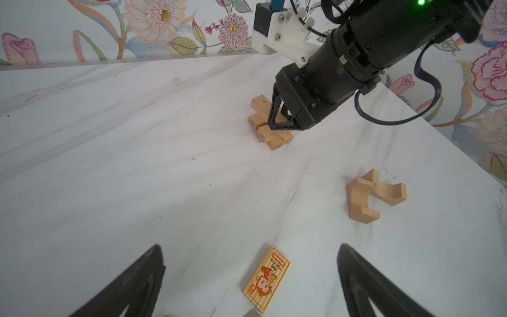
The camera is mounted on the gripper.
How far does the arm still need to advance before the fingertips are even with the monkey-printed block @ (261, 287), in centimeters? 5.6 centimeters
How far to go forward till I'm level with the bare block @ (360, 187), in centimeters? 17.8 centimeters
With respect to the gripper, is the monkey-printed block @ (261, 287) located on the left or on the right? right
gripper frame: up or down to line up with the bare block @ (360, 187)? down
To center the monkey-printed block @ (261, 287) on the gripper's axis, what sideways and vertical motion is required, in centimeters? 1.4 centimeters to the right, 13.1 centimeters down
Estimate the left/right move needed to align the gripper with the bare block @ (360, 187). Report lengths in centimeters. 18.5 centimeters to the right
